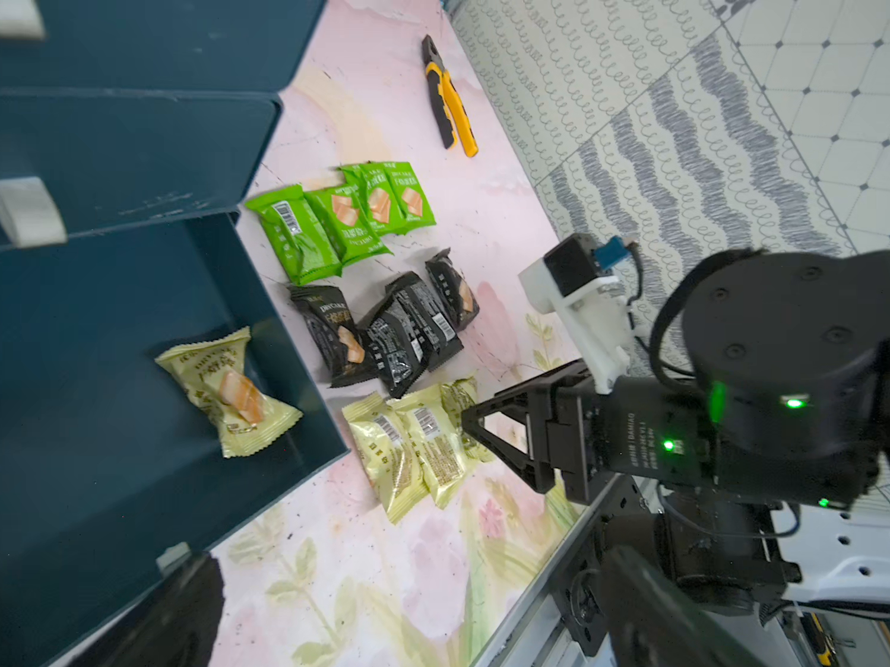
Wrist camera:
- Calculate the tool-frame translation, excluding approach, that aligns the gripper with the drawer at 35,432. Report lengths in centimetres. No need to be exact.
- left by 19 cm / down by 4 cm
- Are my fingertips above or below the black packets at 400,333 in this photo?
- below
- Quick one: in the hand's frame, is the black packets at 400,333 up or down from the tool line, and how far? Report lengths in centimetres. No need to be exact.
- down by 5 cm
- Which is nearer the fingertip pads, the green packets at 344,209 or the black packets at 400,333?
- the black packets
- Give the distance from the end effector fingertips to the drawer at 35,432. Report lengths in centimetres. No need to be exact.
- 22 cm
